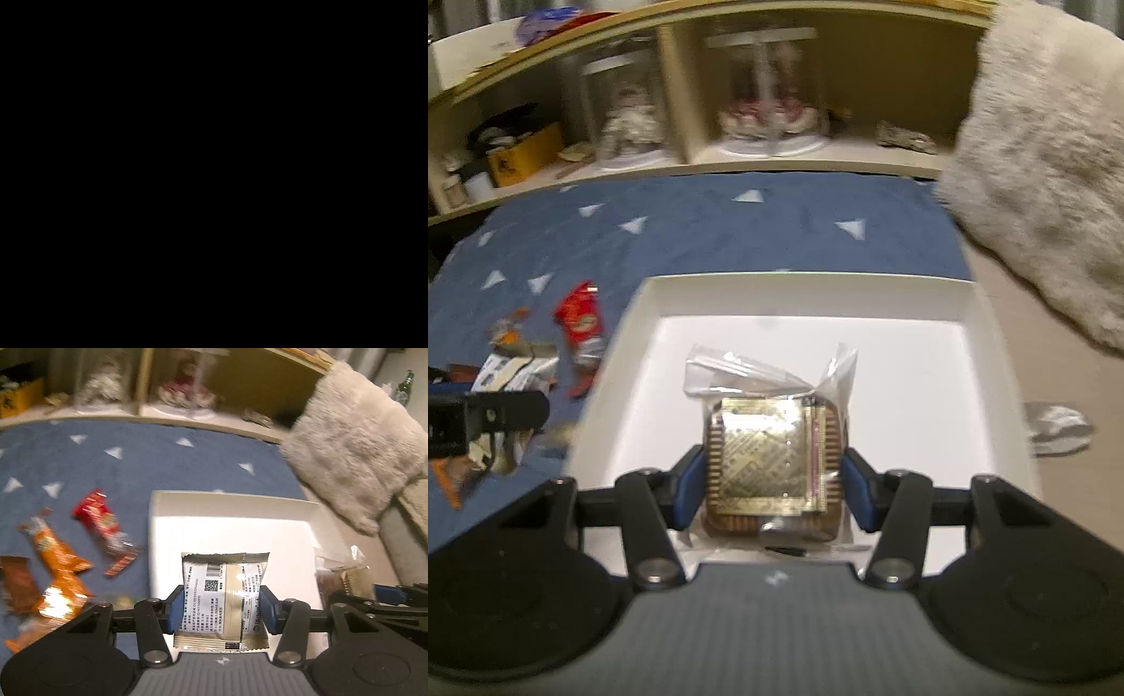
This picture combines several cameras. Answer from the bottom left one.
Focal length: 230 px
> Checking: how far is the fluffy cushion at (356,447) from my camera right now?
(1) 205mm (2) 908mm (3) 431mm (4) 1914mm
3
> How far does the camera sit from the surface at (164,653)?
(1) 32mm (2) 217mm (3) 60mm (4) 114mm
3
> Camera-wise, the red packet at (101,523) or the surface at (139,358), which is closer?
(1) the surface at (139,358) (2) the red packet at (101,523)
2
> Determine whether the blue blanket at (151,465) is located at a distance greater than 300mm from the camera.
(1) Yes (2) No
1
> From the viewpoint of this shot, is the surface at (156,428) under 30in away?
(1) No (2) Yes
2
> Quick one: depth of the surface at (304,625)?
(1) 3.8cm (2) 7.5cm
2
